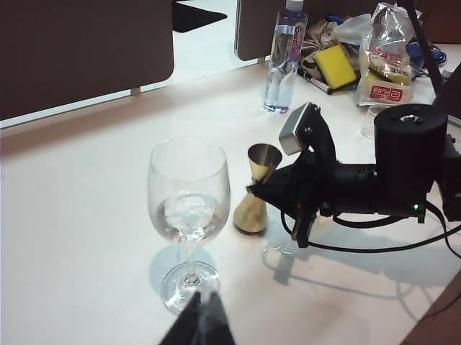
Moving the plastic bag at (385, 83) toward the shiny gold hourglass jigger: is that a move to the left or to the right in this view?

left

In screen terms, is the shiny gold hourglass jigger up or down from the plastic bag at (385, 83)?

down

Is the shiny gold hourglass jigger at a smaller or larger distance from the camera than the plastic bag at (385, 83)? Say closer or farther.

closer

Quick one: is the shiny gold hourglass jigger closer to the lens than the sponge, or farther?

closer

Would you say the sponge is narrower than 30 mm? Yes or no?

no

